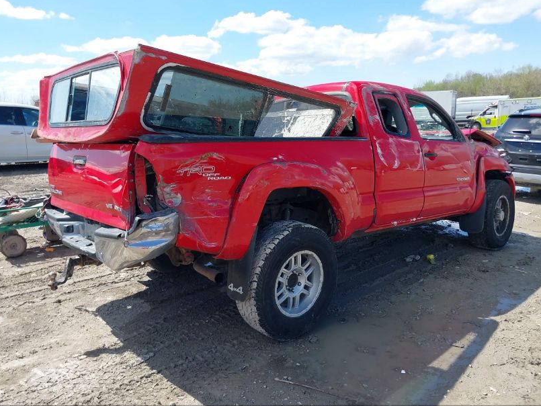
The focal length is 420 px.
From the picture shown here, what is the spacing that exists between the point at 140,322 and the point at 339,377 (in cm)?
176

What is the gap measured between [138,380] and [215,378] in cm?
52

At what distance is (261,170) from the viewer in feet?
9.88

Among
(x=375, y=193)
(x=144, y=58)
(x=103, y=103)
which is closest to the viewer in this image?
(x=144, y=58)

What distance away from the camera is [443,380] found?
290 cm

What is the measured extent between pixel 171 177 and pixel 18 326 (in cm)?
216

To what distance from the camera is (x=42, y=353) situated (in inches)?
125

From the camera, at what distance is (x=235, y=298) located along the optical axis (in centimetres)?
311

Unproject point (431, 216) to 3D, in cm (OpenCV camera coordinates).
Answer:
(183, 16, 482)

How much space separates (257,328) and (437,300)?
6.46ft

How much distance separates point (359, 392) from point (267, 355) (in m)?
0.74

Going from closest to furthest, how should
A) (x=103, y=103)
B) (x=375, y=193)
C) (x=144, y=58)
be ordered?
(x=144, y=58) < (x=103, y=103) < (x=375, y=193)

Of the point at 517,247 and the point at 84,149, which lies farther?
the point at 517,247

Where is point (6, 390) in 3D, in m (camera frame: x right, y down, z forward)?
(-1.74, 1.23, 2.76)

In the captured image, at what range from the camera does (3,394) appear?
8.90ft

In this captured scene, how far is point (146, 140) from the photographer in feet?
8.47

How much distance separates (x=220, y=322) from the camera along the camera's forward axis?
365 centimetres

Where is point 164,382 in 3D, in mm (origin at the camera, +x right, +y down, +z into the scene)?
(-712, 1207, 2843)

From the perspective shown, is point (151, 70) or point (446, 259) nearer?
point (151, 70)

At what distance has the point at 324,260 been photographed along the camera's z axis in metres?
3.52

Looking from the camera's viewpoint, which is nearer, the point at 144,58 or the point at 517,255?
the point at 144,58

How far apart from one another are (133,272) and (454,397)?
346 centimetres

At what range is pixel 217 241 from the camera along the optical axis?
2878 mm
